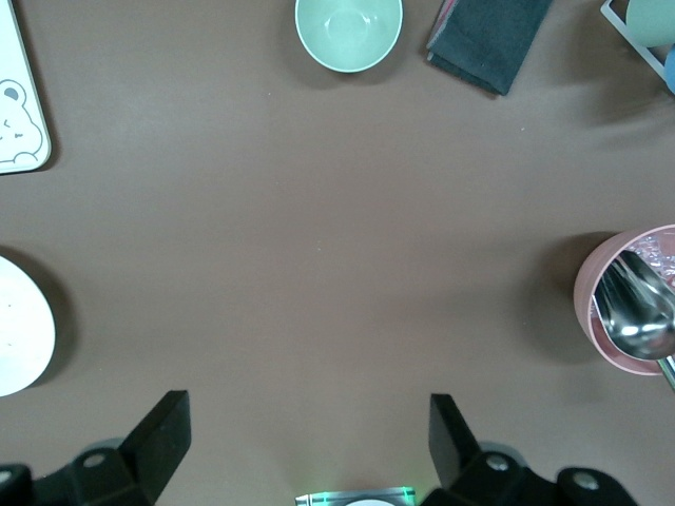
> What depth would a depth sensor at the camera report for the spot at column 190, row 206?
Approximately 55.3 centimeters.
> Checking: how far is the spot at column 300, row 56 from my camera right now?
Approximately 51.2 centimeters.
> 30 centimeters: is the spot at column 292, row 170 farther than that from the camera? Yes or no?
Yes.
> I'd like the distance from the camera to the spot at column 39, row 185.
Approximately 54.2 centimeters.
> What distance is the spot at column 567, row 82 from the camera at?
Approximately 52.6 centimeters.
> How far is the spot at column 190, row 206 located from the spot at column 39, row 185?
Approximately 20.2 centimeters.
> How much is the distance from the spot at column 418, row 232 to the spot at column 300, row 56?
Approximately 27.6 centimeters.
